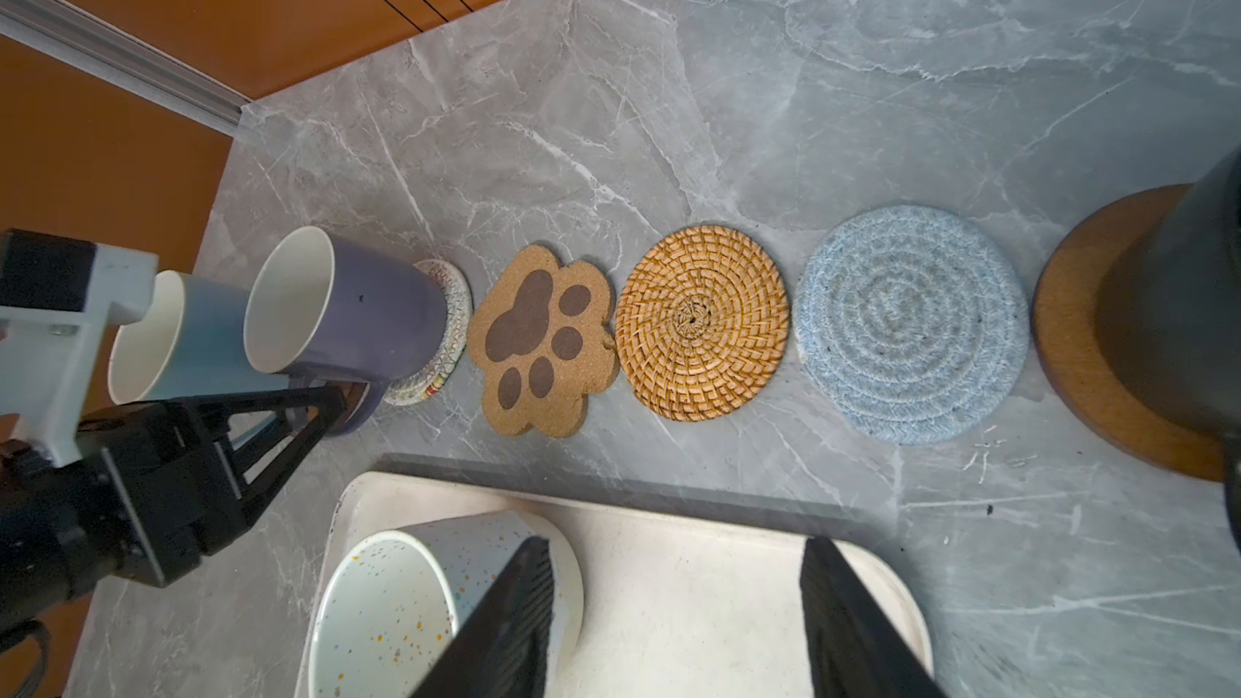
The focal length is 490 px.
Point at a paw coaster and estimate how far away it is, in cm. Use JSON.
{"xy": [542, 351], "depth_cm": 32.1}
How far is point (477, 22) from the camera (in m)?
0.459
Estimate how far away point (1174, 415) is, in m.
0.177
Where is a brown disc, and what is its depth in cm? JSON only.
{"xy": [1185, 451], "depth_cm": 18.3}
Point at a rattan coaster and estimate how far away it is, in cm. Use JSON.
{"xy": [703, 302], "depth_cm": 28.4}
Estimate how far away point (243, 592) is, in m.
0.390
